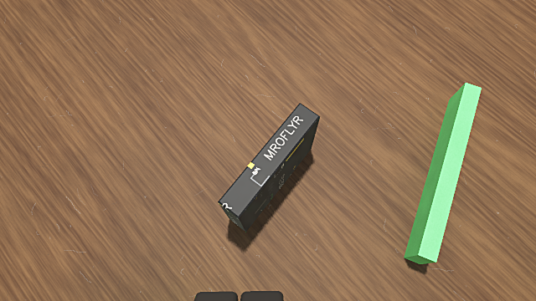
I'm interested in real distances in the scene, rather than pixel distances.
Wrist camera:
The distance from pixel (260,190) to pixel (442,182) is 11.0 cm.
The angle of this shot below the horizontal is 71°.
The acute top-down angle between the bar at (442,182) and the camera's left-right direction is 68°.
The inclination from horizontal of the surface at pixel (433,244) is 0°.
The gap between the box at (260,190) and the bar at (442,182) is 7.7 cm.
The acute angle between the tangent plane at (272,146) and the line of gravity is 89°.
